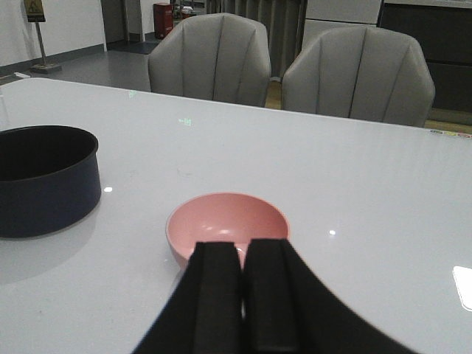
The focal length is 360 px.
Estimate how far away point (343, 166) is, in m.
0.652
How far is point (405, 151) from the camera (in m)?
0.712
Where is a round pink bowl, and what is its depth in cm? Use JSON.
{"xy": [237, 217], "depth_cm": 45.1}
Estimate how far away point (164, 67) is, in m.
1.295
